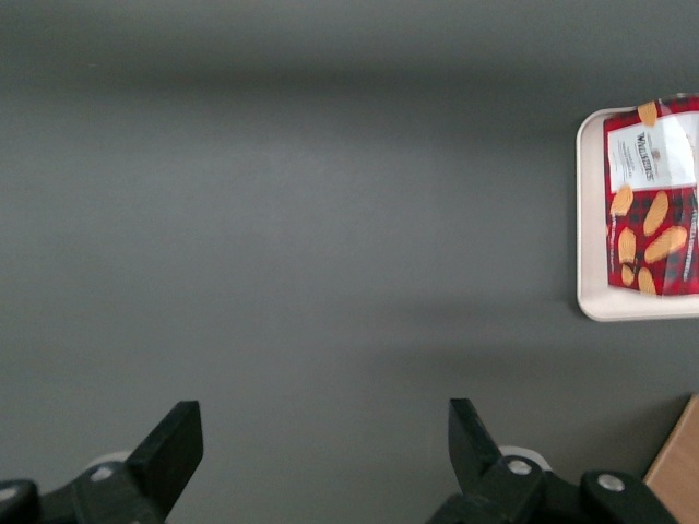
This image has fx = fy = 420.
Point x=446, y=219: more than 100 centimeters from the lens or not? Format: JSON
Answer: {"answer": false}
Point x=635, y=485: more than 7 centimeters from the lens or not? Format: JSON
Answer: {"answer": true}
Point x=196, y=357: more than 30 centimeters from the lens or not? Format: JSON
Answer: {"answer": true}
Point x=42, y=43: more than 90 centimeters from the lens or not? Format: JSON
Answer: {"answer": false}
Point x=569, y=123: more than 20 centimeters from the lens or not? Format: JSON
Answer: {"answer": true}
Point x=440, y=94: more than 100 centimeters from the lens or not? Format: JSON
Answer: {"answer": false}
